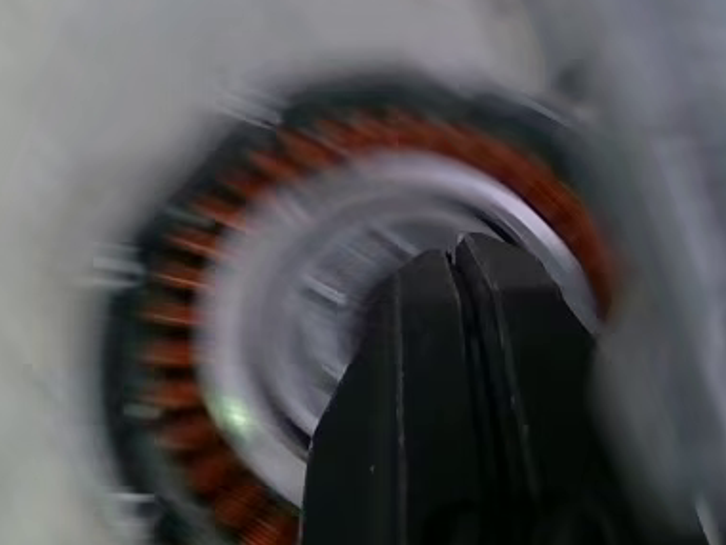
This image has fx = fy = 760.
(1) From the camera, how far is pixel (368, 111)?
A. 71 millimeters B. 114 millimeters
Solution: B
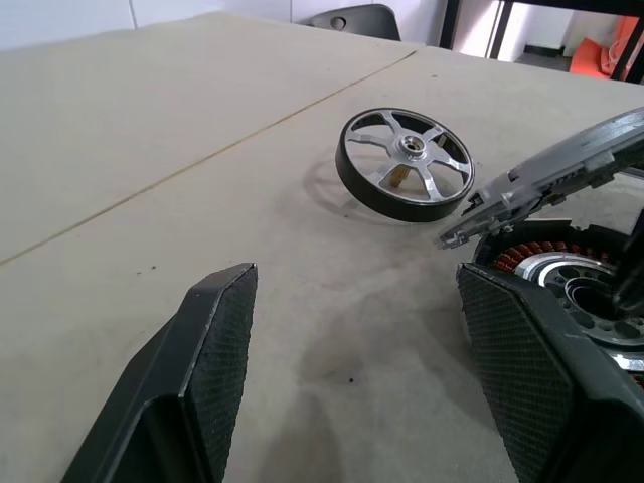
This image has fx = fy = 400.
(2) From the camera, how far is pixel (129, 18)?
A. 284 millimeters B. 565 millimeters C. 143 millimeters
Solution: B
